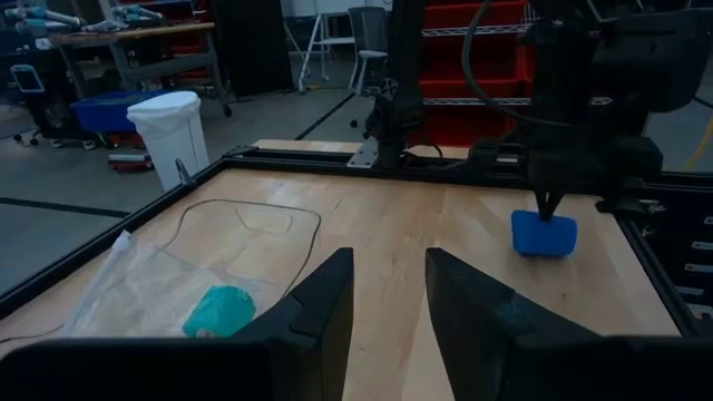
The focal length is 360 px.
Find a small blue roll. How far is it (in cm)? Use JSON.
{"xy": [543, 238], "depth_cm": 45.6}
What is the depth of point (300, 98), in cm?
464.8
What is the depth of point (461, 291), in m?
0.08
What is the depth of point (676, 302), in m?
0.39
